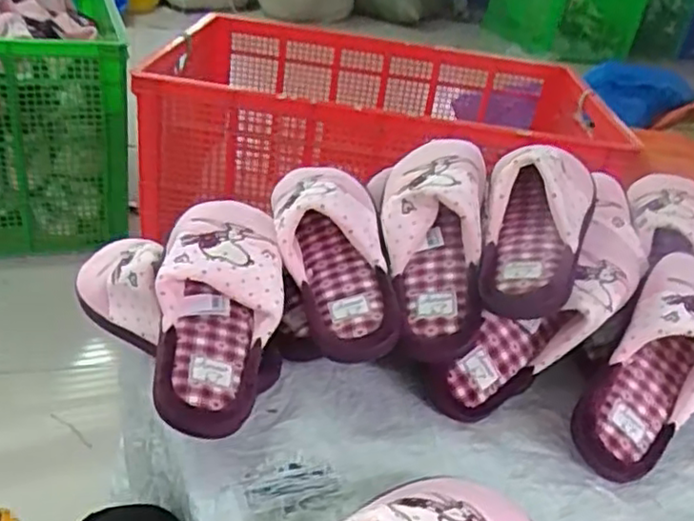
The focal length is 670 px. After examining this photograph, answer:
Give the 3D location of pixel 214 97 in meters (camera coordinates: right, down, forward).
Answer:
(-0.252, -0.308, 1.254)

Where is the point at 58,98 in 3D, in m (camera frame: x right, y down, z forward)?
(-0.618, -0.348, 1.415)

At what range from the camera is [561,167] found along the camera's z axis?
0.612 metres

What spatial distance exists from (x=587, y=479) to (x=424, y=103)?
62.14 inches

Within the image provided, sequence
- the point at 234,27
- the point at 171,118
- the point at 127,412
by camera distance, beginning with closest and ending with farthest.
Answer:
the point at 127,412 < the point at 171,118 < the point at 234,27

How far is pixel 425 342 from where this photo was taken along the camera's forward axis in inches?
22.63

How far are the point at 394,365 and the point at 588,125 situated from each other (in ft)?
3.746

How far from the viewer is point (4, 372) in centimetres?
127.6

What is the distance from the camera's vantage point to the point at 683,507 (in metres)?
0.541

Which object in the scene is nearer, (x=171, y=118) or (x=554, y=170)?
(x=554, y=170)

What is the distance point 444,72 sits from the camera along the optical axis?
6.105 ft

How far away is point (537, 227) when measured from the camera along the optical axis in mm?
613

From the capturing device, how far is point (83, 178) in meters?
1.526

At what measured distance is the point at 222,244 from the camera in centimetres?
56.7

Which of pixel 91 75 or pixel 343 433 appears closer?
pixel 343 433

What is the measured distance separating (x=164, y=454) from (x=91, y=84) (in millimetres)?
1091

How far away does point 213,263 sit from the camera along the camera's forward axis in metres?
0.540

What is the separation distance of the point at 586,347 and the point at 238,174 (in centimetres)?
95.1

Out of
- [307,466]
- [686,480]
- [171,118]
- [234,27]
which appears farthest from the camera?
[234,27]

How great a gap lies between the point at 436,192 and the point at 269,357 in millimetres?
207

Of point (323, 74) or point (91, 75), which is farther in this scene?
point (323, 74)

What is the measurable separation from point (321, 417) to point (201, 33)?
4.620 ft

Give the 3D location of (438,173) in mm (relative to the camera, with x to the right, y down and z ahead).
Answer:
(86, -81, 626)
